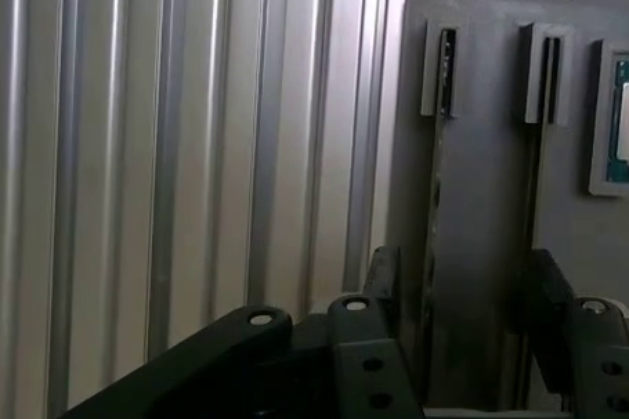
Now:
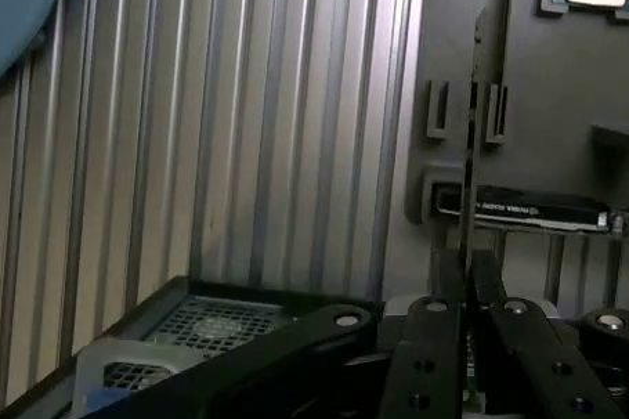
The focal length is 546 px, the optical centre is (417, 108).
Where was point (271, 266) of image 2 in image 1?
out of view
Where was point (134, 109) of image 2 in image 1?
out of view
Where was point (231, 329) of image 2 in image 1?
out of view
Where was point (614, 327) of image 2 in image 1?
on the gripper
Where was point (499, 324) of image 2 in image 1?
on the gripper
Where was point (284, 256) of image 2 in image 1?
out of view
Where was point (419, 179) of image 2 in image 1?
out of view
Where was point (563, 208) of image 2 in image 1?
out of view
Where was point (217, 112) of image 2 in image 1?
[71, 346]
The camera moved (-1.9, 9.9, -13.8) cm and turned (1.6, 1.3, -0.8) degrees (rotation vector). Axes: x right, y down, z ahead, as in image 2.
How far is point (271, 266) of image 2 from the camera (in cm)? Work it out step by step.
Match in image 1: out of view, so can't triangulate
Depth ≈ 35.8 cm
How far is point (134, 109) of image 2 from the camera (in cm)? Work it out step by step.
Match in image 1: out of view, so can't triangulate
Depth ≈ 35.1 cm
